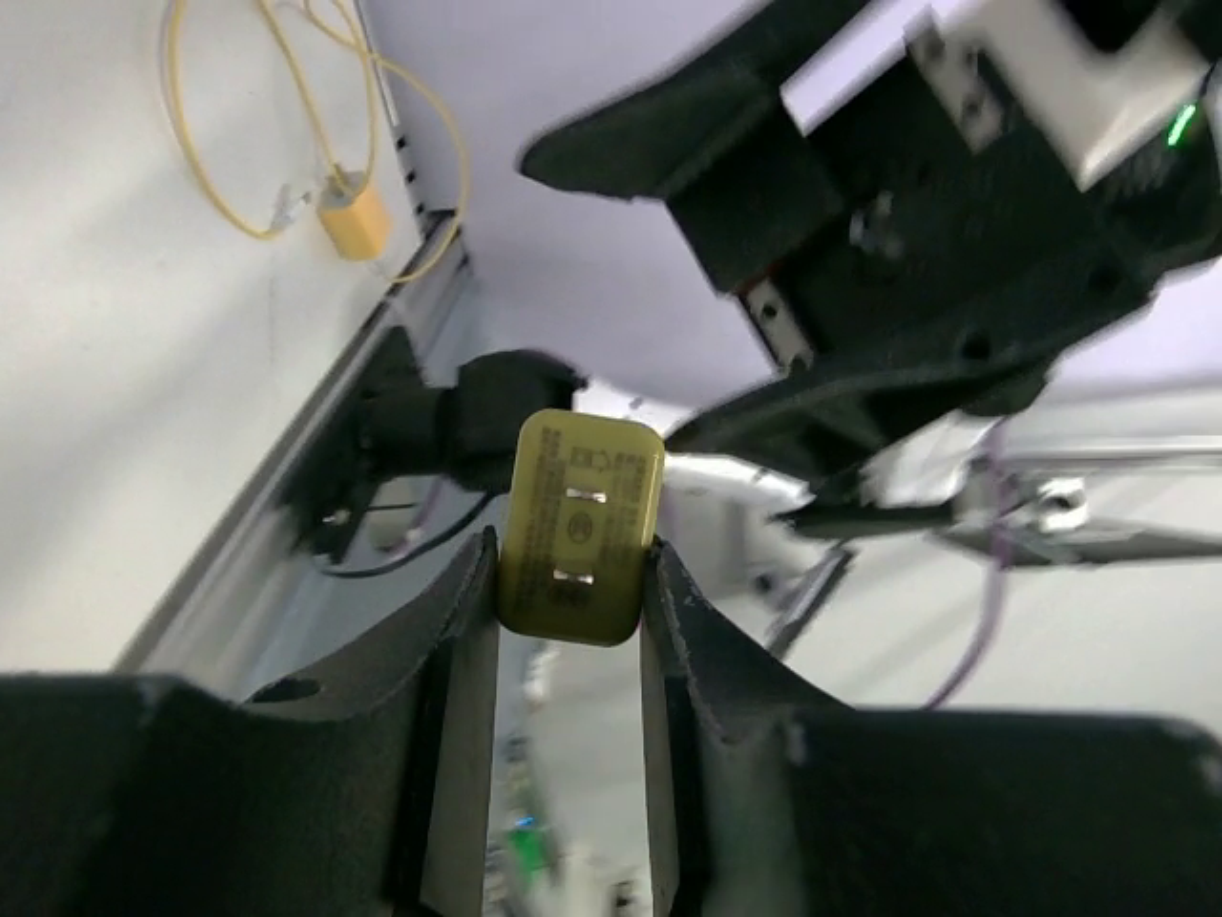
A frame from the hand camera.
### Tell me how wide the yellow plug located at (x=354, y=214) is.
4.2 cm

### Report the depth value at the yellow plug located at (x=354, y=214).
48.6 cm

